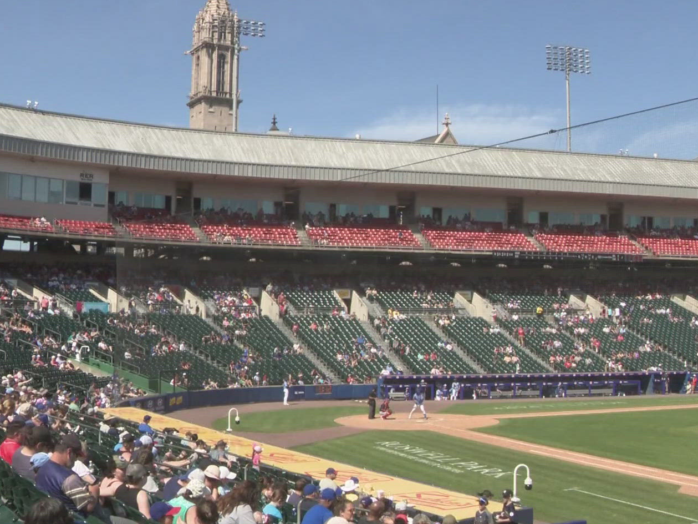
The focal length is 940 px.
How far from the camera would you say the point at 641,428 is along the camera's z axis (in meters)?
34.6

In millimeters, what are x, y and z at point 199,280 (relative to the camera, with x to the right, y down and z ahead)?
(-8305, 1005, 52176)

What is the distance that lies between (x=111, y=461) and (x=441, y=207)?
50279mm

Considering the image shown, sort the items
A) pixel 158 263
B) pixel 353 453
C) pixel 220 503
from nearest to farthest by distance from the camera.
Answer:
pixel 220 503 < pixel 353 453 < pixel 158 263

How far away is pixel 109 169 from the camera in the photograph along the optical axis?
52.5 meters

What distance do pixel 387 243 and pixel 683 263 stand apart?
72.7 ft

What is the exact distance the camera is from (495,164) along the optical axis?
207 feet

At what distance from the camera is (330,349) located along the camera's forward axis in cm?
4779

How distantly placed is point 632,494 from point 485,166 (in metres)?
41.6

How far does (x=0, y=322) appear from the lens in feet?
120

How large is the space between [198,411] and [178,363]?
3083 millimetres

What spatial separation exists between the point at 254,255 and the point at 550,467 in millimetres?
31808

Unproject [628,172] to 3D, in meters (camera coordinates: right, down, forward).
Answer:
(19.57, -6.22, 65.23)

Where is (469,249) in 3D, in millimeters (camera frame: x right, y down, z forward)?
(7354, -761, 57091)

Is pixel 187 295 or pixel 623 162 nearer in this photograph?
pixel 187 295

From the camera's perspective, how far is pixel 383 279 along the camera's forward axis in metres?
58.0

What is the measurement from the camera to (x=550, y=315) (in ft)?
186

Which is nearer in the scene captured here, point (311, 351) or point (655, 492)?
point (655, 492)

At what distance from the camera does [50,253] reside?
166 ft

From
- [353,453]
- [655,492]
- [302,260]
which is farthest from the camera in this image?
[302,260]

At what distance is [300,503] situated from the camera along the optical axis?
41.2ft

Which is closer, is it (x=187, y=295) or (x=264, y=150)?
(x=187, y=295)

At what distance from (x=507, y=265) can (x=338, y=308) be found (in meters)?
14.2
